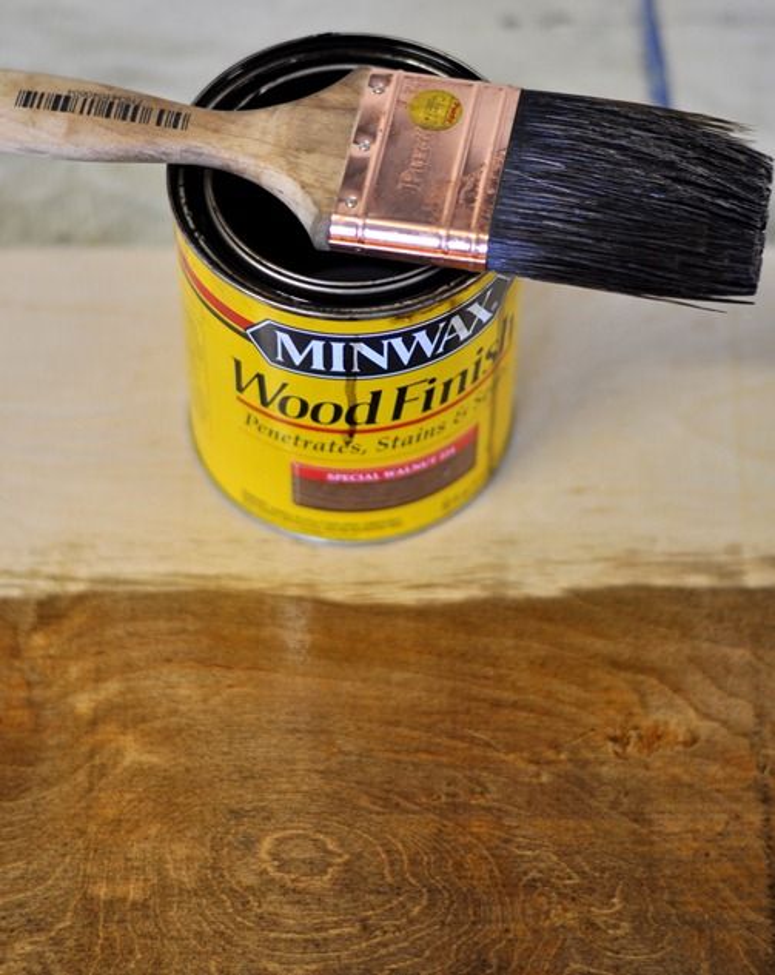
- Quick one: is the copper brush ferrule under 40 mm wide? Answer yes or no.
- No
- The minwax stain can seen at <335, 339> — how wide is it in reality? Reply in plain English.
- It's about 107 mm across.
- How much distance separates the camera from the minwax stain can seen at <335, 339>? Reply in plain English.
- Estimated at 753 mm.
- 200 mm wide hole, the can rim pass or not
Answer yes or no.
- Yes
- Say how far the copper brush ferrule seen at <424, 168> is from the can rim seen at <267, 270>. Reply in plain English.
- roughly 57 mm
- From this vantage point, how far off is the can rim? Reply in plain English.
- Estimated at 754 mm.
